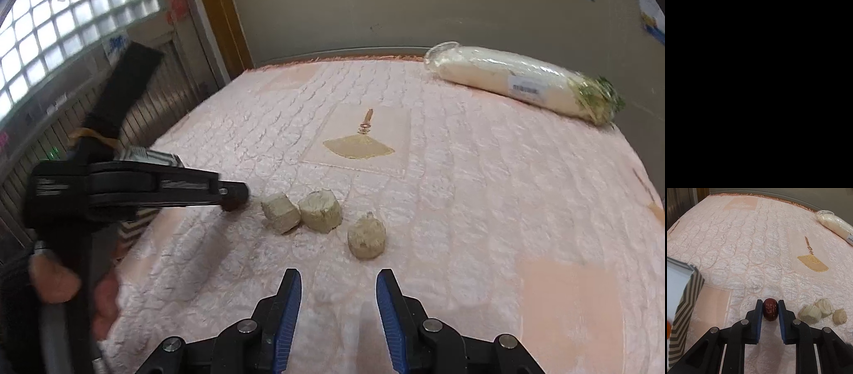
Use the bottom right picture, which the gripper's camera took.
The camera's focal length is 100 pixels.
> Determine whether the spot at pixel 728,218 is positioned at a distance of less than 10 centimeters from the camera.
no
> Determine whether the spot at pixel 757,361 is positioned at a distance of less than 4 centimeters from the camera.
no
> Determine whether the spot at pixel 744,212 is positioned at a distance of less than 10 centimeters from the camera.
no
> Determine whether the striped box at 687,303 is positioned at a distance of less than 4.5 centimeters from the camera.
no
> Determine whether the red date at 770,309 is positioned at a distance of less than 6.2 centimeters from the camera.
no
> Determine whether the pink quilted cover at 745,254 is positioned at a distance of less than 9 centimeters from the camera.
no
